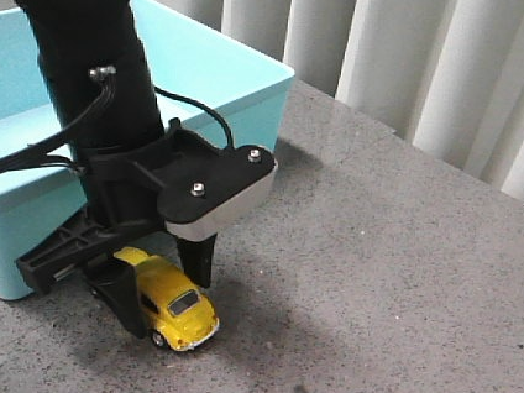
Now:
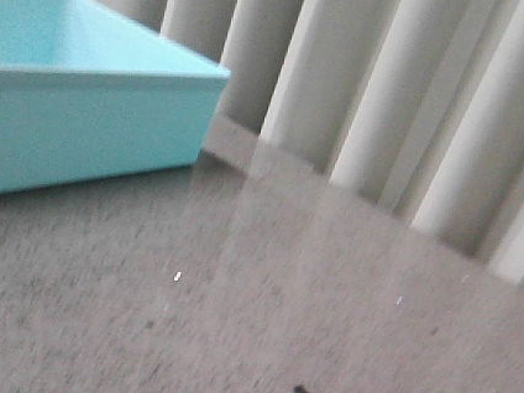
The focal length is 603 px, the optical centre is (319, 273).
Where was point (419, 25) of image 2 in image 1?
out of view
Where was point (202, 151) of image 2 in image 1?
[278, 140]
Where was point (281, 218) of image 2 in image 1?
[360, 219]
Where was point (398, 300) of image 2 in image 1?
[484, 311]
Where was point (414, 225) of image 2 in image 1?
[504, 190]
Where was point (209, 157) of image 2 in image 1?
[286, 146]
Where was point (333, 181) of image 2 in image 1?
[415, 147]
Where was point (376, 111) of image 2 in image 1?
[458, 70]
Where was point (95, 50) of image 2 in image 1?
[161, 48]
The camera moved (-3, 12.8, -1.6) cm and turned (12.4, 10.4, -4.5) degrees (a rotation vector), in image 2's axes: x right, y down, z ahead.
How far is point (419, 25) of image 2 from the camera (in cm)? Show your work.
In image 1: out of view, so can't triangulate
Depth by eye ≈ 66.8 cm
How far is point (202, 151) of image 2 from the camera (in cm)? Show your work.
In image 1: (278, 140)
Lens distortion: small
Without the rotation = (278, 140) rotated by (-12.4, -10.4, 4.5) degrees = (173, 264)
Disparity in y = 264 - 151 = 113 px
Pixels from centre = 264 - 273 = -9 px
Depth = (focal length * move down - pixels from centre * move ahead) / disparity = (603 * 12.8 - (-9) * (-1.6)) / 113 = (7718.4 - 14.4) / 113 = 7704 / 113 = 68.2 cm
